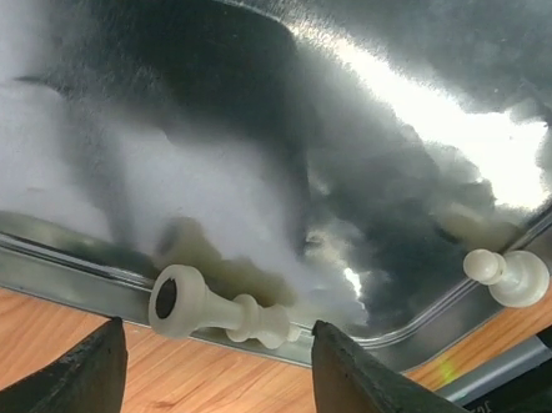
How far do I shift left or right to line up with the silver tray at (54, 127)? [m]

left 0.034 metres

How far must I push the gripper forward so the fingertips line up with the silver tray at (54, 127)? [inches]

0.5 inches

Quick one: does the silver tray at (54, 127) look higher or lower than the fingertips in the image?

higher

